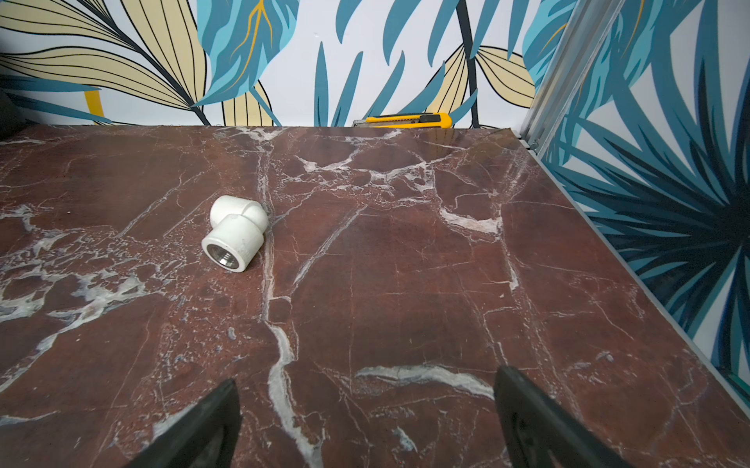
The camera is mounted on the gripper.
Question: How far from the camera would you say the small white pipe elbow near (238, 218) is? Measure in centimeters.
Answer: 22.1

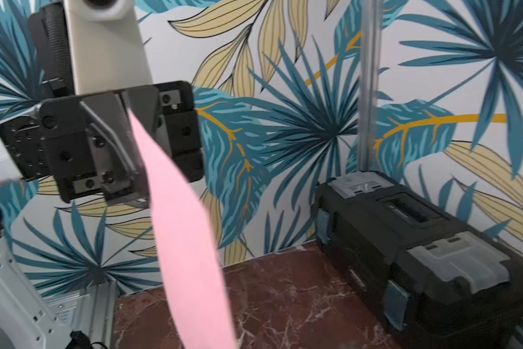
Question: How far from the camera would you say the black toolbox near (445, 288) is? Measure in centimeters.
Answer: 49.4

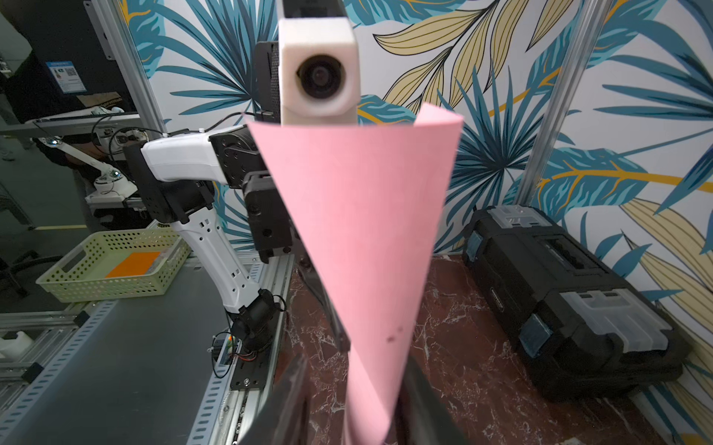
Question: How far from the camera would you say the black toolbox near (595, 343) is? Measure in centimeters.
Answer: 39.8

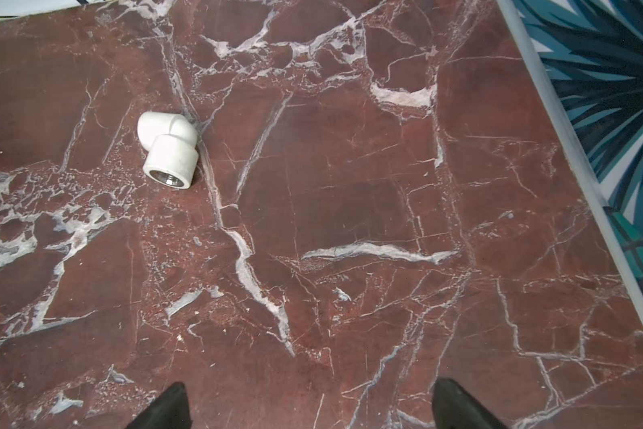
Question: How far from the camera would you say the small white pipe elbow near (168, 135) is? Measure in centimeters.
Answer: 23.2

